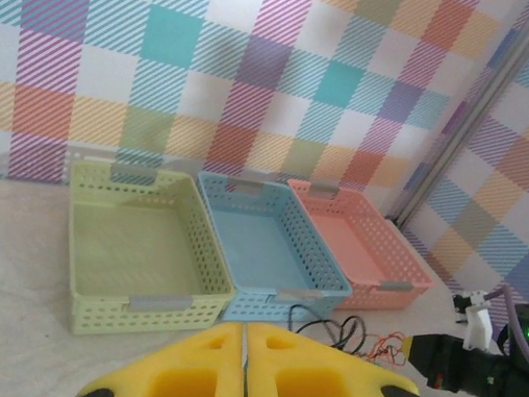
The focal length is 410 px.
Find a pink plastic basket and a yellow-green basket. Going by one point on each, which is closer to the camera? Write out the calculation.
Pink plastic basket: at (385, 271), depth ≈ 85.1 cm
Yellow-green basket: at (147, 263), depth ≈ 64.6 cm
Comparison: 64.6 < 85.1
Answer: yellow-green basket
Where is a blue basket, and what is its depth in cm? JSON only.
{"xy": [281, 265], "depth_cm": 76.0}
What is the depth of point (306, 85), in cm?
80.1
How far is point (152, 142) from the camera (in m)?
0.771
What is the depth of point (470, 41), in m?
0.859
